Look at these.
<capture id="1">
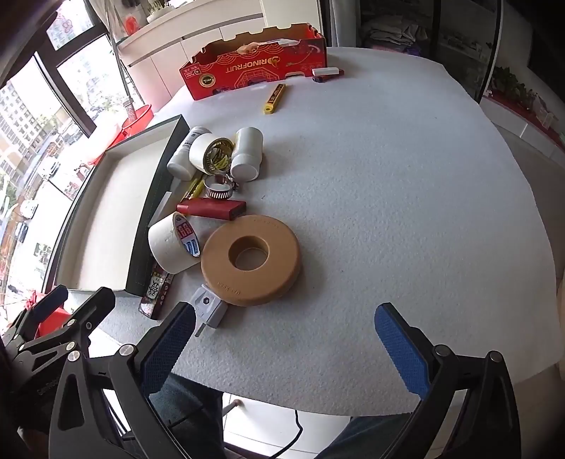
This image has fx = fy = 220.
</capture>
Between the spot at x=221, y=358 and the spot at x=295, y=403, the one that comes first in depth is the spot at x=295, y=403.
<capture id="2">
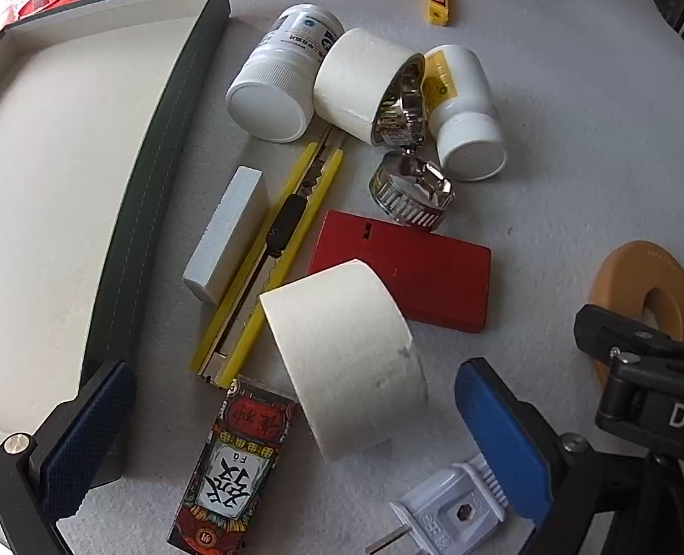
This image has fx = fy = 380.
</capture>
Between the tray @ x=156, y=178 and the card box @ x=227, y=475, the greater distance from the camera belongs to the tray.
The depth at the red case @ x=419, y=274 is 14 centimeters.
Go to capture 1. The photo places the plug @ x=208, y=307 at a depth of 17 centimeters.
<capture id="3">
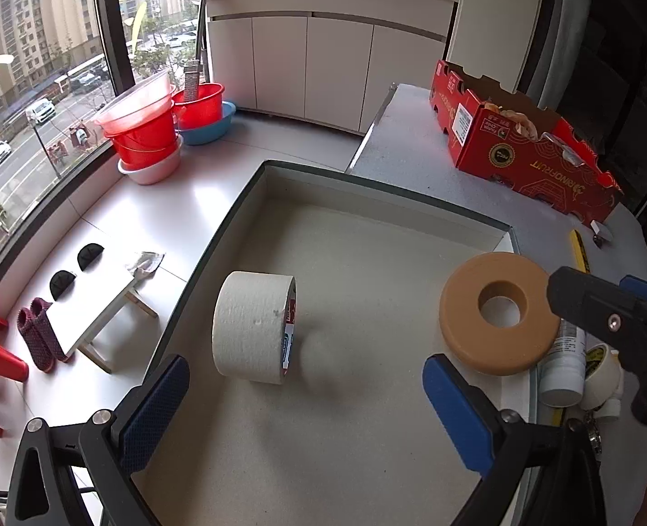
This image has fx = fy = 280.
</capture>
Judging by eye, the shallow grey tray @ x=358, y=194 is 20 centimeters from the camera.
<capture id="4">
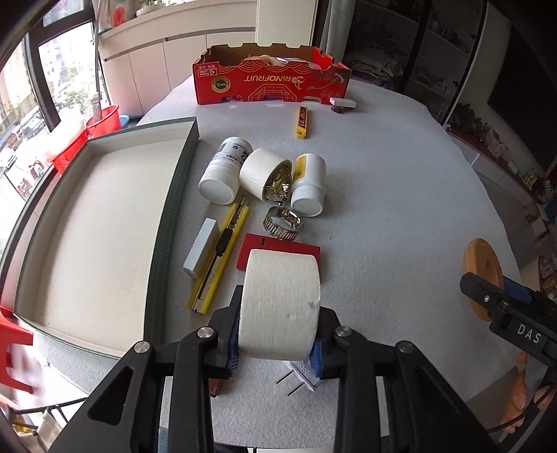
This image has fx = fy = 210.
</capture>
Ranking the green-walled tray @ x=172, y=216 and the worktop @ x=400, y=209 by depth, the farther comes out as the worktop.
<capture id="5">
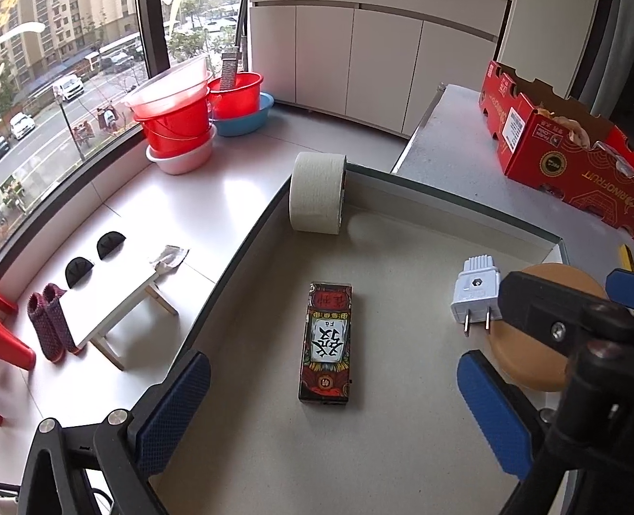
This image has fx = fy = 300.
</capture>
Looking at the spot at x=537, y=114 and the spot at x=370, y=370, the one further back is the spot at x=537, y=114.
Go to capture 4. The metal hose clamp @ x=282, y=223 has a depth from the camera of 19 centimeters.
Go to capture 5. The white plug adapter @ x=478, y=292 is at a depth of 15 centimeters.
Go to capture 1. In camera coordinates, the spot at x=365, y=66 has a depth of 35 centimeters.
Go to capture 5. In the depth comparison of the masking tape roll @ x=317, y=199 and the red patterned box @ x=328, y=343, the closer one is the red patterned box.
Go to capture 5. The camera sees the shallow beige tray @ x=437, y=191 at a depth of 19 centimeters.
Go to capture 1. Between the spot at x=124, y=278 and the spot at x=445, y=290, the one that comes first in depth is the spot at x=445, y=290.
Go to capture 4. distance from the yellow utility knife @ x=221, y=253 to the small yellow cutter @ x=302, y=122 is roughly 24 centimeters
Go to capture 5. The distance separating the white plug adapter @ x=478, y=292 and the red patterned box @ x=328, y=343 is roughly 9 centimeters.
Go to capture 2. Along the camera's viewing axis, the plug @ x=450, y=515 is 10 centimeters out.
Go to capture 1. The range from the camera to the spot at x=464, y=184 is 20 centimeters.
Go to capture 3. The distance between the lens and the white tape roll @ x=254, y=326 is 10 centimeters.
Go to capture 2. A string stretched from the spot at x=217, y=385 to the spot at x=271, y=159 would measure 10 centimeters.
